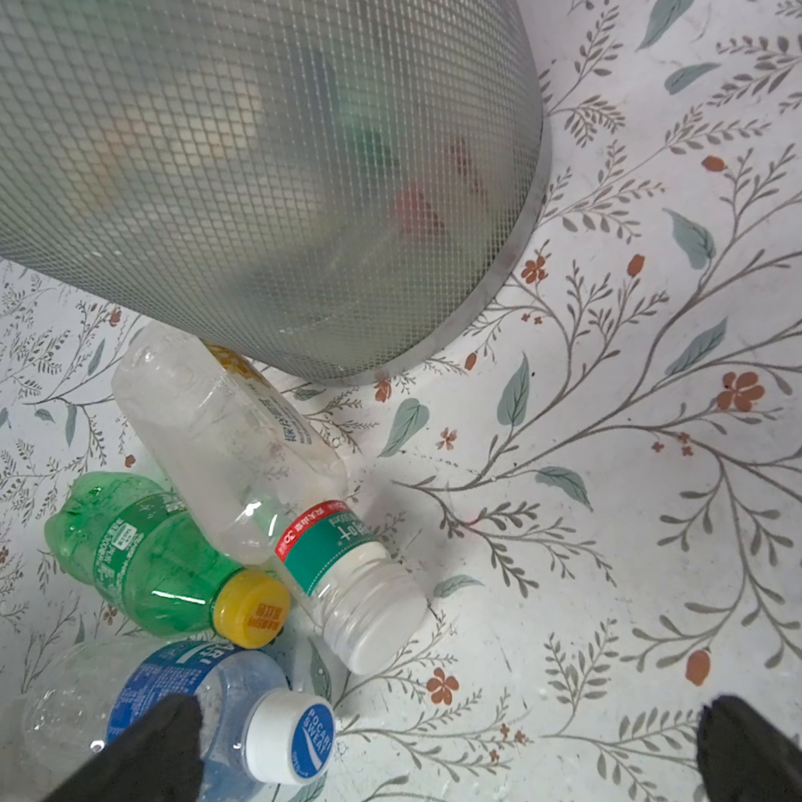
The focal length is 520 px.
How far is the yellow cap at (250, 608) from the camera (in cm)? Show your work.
Actual span ~ 3.1 cm
Edges: (220, 593), (283, 625)
Apparent span = sqrt((283 - 220)**2 + (625 - 593)**2) = 71 px
Depth = focal length * actual span / apparent span = 520 * 3.1 / 71 = 22.7 cm
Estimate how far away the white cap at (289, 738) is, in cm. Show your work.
Actual span ~ 3.5 cm
Edges: (246, 731), (332, 745)
Apparent span = sqrt((332 - 246)**2 + (745 - 731)**2) = 87 px
Depth = focal length * actual span / apparent span = 520 * 3.5 / 87 = 20.9 cm
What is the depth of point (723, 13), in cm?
24.0
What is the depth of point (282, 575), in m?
0.223
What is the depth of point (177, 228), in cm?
17.0
